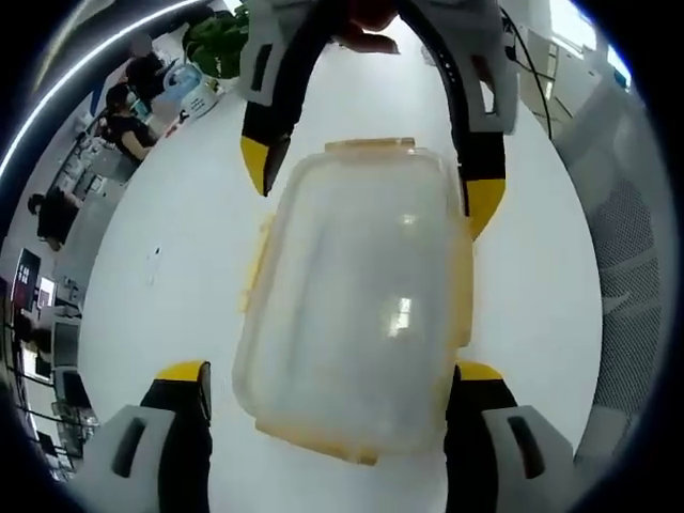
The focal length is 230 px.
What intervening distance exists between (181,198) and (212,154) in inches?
3.99

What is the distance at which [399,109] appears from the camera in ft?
0.822

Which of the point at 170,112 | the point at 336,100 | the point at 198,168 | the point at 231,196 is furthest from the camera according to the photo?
the point at 170,112

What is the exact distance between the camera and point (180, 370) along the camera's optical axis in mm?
75

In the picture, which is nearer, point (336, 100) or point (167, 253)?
point (167, 253)

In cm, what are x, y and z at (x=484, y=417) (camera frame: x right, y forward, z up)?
(4.9, 4.9, -5.3)

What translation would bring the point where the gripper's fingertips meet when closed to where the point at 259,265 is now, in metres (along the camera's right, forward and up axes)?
(-0.072, 0.085, 0.044)

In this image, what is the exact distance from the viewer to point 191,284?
0.231 meters

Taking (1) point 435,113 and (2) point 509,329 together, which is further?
(1) point 435,113

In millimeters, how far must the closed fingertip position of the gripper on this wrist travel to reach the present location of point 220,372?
136

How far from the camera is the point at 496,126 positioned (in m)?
0.066

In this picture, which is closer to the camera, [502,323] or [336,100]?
[502,323]

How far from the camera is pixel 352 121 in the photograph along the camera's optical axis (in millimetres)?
262

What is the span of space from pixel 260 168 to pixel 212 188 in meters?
0.223

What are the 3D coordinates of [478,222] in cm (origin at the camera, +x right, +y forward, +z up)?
(7.8, 10.6, 2.0)

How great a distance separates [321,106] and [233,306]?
31.5 cm

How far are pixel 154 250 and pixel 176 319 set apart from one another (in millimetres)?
163

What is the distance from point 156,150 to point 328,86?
28.88 inches

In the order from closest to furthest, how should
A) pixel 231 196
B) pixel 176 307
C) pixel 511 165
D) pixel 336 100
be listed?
pixel 511 165
pixel 176 307
pixel 231 196
pixel 336 100

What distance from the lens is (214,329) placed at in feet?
0.651

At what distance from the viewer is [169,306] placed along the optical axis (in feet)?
0.760

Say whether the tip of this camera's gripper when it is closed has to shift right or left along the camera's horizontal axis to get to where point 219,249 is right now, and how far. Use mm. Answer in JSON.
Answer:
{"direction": "left", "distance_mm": 133}

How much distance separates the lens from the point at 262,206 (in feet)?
0.791

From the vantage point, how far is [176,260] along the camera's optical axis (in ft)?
0.849

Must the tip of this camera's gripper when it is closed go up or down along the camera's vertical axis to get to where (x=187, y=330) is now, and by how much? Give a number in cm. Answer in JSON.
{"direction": "down", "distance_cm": 3.2}

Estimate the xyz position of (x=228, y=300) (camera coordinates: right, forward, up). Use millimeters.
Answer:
(-109, 206, -42)

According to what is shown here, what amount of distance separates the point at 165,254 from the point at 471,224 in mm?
379
